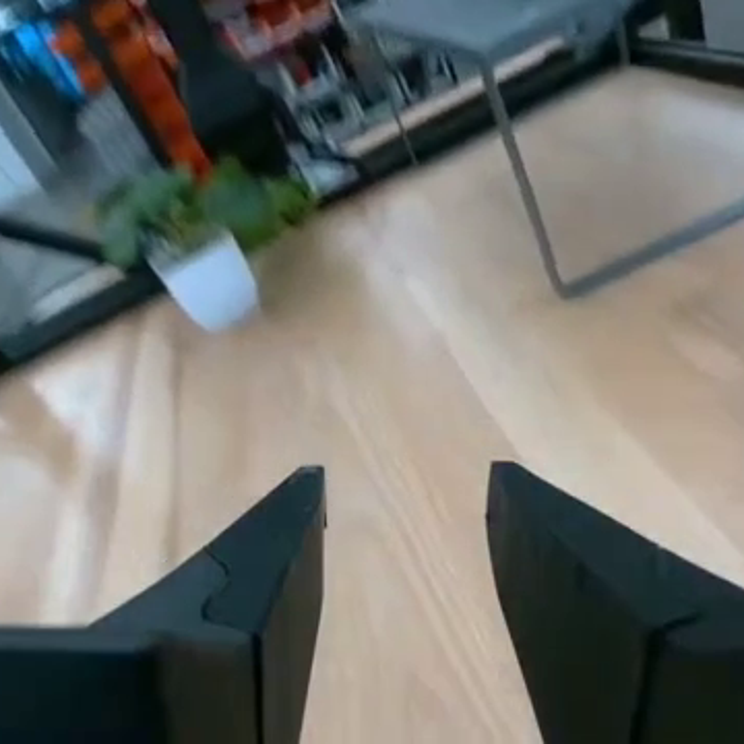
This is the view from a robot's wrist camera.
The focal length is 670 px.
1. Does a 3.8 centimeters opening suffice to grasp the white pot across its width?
no
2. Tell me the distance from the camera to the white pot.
54.1 centimeters
